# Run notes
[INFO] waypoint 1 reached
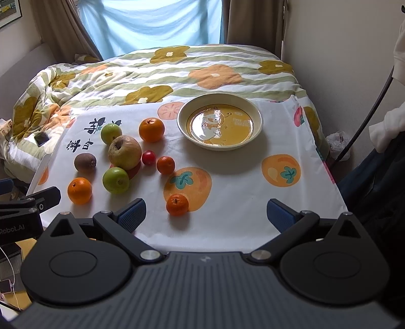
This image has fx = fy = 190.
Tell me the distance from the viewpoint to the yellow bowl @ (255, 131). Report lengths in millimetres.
about 417 millimeters
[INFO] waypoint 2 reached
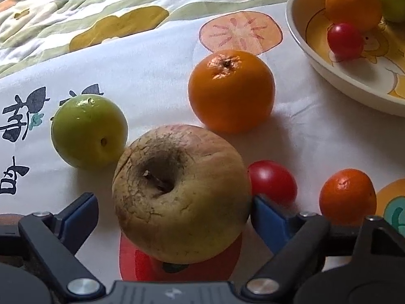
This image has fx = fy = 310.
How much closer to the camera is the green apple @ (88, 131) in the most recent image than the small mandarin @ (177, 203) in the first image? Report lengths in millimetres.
110 millimeters
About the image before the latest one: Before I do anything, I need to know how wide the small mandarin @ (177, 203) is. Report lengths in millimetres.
about 39 millimeters
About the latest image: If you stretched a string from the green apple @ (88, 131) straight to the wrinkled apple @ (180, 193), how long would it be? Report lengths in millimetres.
about 102 millimeters
